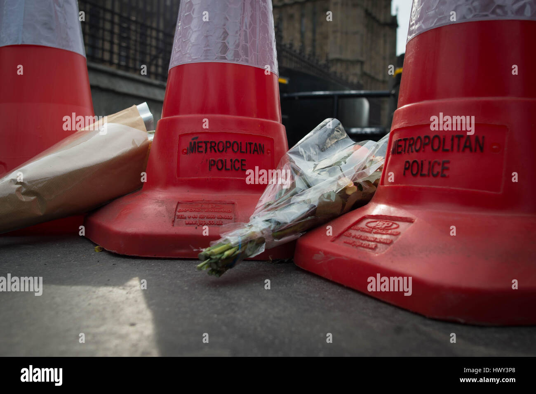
Give the 3D distance separating the clear plastic flower wrap at pixel column 302, row 194 and the jsp logo at pixel column 382, row 225.
Answer: 17.1 cm or so.
Next: overall length of the jsp logo at pixel column 382, row 225.
Answer: 5.1 cm end to end.
Compute the depth of the traffic cone base at pixel column 170, row 223 in camera coordinates.
Answer: 90.5 cm.
Work out how far the clear plastic flower wrap is from the camera's viewpoint.
Answer: Around 91.5 cm.
